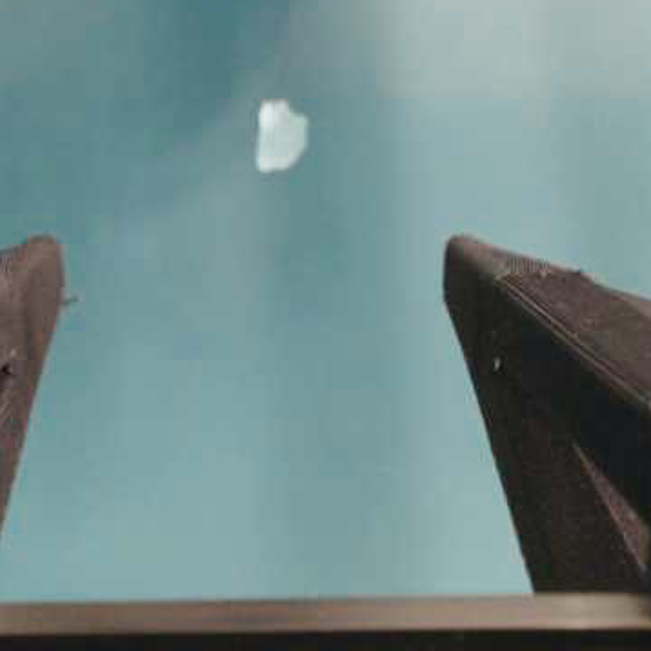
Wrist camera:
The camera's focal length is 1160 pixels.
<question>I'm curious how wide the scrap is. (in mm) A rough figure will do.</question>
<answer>13 mm.</answer>
